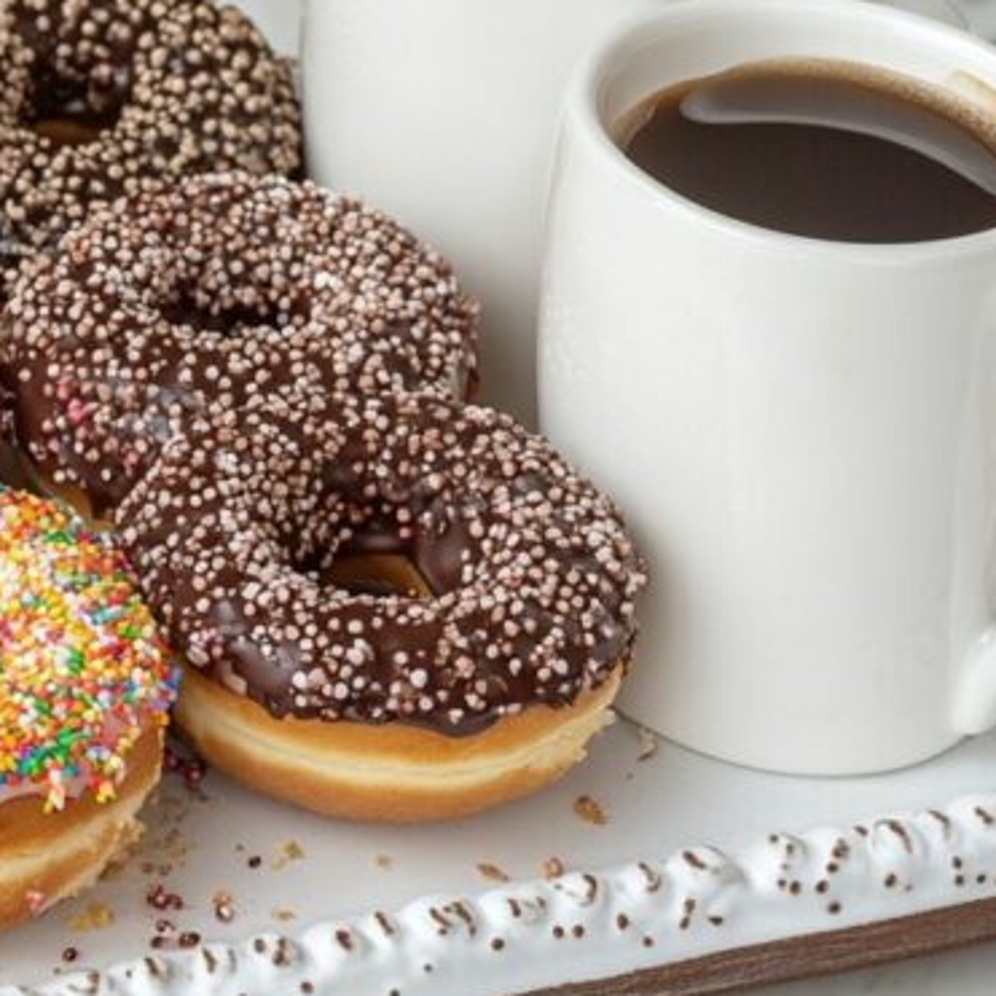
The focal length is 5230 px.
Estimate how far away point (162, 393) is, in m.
0.892
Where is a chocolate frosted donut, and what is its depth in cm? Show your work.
Location: (385, 602)
Edge pixels: (127, 554), (626, 651)
Span in pixels = sqrt((626 - 127)^2 + (651 - 554)^2) = 508 px
Physical span ≈ 8.3 cm
Distance from the camera = focal length * physical span / span in pixels = 5230 * 8.3 / 508 = 85.5 cm
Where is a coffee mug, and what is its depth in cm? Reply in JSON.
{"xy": [519, 4], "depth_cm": 91.0}
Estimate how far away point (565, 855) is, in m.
0.859
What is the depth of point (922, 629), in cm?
86.6
